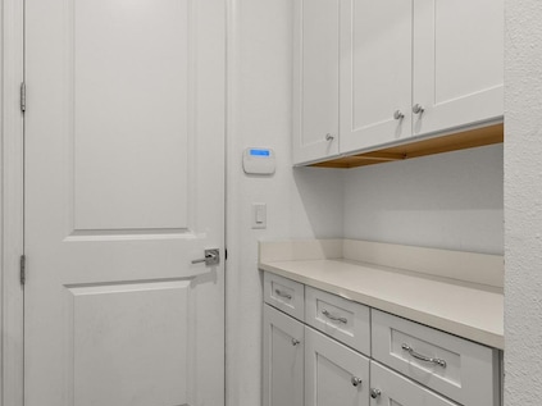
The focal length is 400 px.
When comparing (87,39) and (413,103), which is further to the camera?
(87,39)

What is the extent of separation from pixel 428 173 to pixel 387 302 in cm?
76

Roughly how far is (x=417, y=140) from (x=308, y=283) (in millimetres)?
584

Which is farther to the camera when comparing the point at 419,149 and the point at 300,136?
the point at 300,136

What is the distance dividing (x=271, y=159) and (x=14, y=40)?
3.58 ft

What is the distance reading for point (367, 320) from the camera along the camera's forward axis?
1121 millimetres

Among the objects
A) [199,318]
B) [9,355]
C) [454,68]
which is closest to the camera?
[454,68]

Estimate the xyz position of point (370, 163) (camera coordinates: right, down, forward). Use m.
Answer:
(0.45, -0.18, 1.86)

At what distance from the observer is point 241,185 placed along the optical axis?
183cm

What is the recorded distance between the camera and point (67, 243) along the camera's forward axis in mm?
1532

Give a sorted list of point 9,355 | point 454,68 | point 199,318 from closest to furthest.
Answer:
1. point 454,68
2. point 9,355
3. point 199,318

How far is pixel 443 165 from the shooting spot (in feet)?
5.06

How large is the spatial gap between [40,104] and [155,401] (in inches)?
49.8

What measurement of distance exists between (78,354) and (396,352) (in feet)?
3.94

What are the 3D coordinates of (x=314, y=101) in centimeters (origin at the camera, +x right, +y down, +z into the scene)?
(18, -42, 174)

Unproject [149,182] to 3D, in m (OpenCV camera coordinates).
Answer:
(-0.51, -0.08, 1.66)

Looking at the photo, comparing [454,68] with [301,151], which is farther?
[301,151]

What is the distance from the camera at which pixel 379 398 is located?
1.06 metres

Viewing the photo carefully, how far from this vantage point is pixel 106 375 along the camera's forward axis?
155cm

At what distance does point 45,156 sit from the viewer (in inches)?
59.7

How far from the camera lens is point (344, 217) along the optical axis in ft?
6.73

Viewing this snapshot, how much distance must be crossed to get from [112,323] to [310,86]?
129cm

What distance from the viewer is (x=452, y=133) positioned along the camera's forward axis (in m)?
1.15
